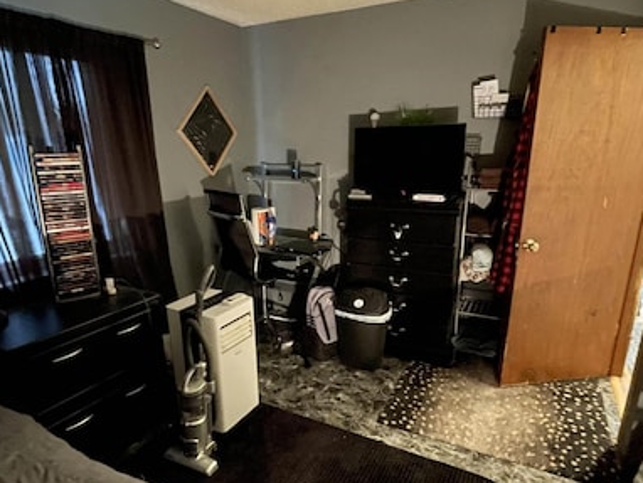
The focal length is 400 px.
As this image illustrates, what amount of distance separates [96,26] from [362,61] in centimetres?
177

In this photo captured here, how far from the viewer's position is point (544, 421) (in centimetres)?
219

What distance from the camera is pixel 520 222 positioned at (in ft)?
7.87

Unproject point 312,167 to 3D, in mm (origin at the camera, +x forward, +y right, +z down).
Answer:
(3400, -93, -591)

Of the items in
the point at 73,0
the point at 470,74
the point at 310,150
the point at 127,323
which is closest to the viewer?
the point at 127,323

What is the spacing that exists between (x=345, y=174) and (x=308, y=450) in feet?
6.95

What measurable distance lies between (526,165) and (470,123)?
67cm

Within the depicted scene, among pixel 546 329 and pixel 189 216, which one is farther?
pixel 189 216

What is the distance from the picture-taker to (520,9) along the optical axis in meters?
2.71

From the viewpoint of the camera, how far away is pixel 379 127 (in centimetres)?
293

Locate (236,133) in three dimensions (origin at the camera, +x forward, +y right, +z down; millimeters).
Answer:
(3347, -711, -858)

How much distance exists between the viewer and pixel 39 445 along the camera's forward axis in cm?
107

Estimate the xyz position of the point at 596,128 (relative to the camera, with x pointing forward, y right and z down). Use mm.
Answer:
(2267, 1449, -580)

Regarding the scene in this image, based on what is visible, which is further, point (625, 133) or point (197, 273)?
point (197, 273)

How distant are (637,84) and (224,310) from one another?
7.89ft

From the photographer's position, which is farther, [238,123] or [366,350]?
[238,123]

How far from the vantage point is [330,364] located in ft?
9.19

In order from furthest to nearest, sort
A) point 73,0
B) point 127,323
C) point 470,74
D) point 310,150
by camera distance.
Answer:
point 310,150
point 470,74
point 73,0
point 127,323

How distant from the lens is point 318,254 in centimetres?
298

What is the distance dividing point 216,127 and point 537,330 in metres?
2.65

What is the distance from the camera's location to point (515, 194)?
2.47m

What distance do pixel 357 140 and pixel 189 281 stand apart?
5.37 ft

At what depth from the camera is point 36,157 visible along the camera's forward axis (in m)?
1.77
